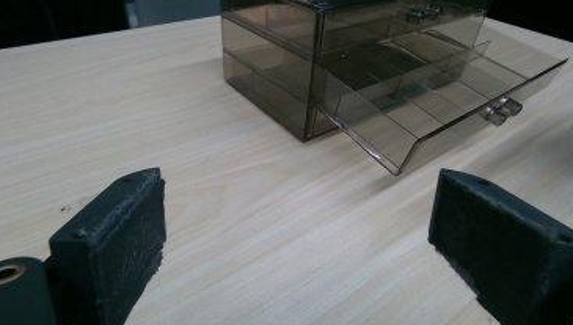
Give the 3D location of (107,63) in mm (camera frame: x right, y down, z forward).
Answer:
(-204, -112, 376)

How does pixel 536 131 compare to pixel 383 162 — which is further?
pixel 536 131

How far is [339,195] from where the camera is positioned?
0.811 feet

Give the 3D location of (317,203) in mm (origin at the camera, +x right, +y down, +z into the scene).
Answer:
(22, 29, 240)

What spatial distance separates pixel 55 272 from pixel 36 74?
379 mm

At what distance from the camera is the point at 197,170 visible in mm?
255

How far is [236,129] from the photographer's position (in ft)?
0.978

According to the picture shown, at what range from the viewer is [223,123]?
30.5 cm

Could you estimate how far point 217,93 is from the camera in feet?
1.126

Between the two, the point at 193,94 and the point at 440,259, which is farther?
the point at 193,94

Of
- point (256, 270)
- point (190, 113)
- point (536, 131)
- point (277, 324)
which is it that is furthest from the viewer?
point (536, 131)

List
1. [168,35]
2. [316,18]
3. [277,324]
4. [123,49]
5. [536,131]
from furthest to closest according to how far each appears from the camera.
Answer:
[168,35], [123,49], [536,131], [316,18], [277,324]

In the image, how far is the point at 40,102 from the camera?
307 mm

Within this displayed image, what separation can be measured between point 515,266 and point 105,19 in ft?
5.125

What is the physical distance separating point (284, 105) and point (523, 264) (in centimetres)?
23.8

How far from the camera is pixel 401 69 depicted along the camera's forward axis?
327mm

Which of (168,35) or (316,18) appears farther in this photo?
(168,35)

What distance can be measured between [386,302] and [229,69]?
25.8cm

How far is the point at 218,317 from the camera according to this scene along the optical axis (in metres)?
0.173

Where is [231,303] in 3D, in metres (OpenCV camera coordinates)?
(-0.029, 0.075, 0.179)

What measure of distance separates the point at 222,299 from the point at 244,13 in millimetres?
233

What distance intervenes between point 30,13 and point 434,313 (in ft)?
4.681

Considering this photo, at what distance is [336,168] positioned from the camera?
0.270 metres
